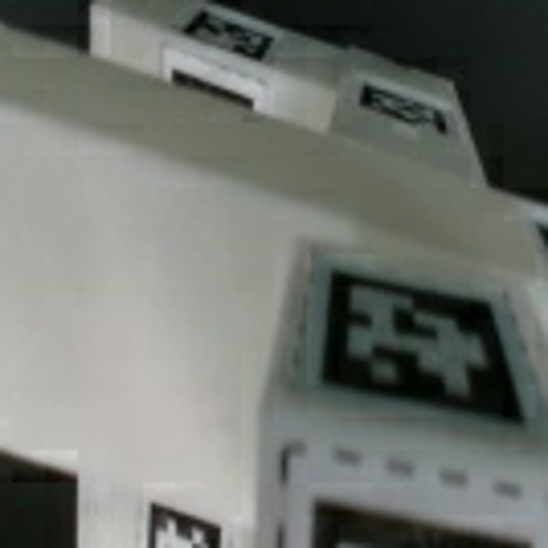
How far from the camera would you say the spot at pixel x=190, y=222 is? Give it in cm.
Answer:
8.9 centimeters.
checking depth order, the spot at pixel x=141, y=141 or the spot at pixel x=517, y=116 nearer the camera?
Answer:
The spot at pixel x=141, y=141.
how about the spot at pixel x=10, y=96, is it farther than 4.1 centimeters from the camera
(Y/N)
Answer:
Y.
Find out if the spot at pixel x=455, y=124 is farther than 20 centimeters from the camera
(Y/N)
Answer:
N.
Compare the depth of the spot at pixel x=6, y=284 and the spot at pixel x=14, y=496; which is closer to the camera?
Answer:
The spot at pixel x=6, y=284.
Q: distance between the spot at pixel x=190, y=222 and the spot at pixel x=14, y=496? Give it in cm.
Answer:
16.3 centimeters.
